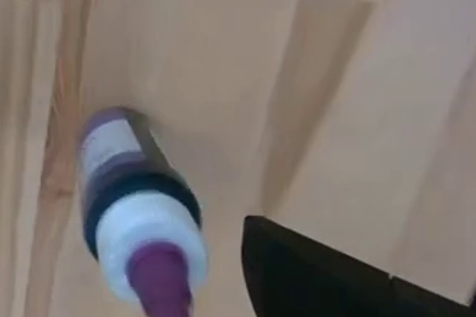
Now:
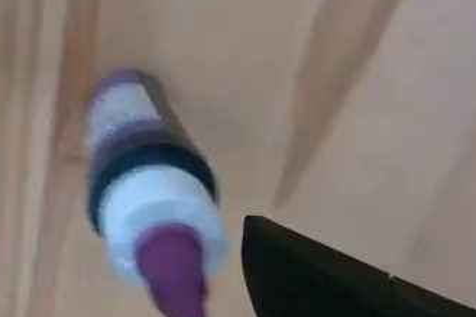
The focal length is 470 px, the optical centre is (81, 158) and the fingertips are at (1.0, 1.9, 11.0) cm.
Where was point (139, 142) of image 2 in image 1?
[129, 171]
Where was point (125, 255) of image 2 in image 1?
[117, 269]
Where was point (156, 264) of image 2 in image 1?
[146, 275]
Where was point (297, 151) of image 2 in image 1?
[273, 176]
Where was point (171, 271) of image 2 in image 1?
[159, 282]
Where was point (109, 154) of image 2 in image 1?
[101, 181]
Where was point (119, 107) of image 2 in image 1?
[108, 141]
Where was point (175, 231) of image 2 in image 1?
[163, 248]
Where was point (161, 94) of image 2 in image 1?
[145, 130]
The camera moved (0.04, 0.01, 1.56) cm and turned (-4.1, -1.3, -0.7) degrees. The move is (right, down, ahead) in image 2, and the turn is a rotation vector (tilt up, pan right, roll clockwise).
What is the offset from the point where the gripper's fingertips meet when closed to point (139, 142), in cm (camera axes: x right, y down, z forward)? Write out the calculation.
In image 1: (129, 171)
Lens distortion: small
Corrected for the turn = (129, 171) rotated by (4.1, 1.3, 0.7) degrees = (140, 138)
Disparity in y = 138 − 142 = -4 px, too small to triangulate
Depth by eye ≈ 11.9 cm
Right of the camera = (x − centre x) × depth / focal length = (139 − 81) × 11.9 / 470 = 1.5 cm
Down from the camera = (y − centre y) × depth / focal length = (142 − 158) × 11.9 / 470 = -0.4 cm
From the fingertips = (right, down, depth) − fingertips = (1.5, -0.4, 11.9) − (1.0, 1.9, 11.0) = (0.5, -2.3, 0.9) cm
If I closed now, would that point be between the fingertips? no
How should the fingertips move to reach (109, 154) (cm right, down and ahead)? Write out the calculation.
In image 1: (101, 181)
Lens distortion: small
Corrected for the turn = (101, 181) rotated by (4.1, 1.3, 0.7) degrees = (112, 148)
Disparity in y = 148 − 154 = -6 px, too small to triangulate
Depth by eye ≈ 12.1 cm
Right of the camera = (x − centre x) × depth / focal length = (109 − 81) × 12.1 / 470 = 0.7 cm
Down from the camera = (y − centre y) × depth / focal length = (154 − 158) × 12.1 / 470 = -0.1 cm
From the fingertips = (right, down, depth) − fingertips = (0.7, -0.1, 12.1) − (1.0, 1.9, 11.0) = (-0.3, -2.0, 1.1) cm
If I closed now, would that point be between the fingertips? no
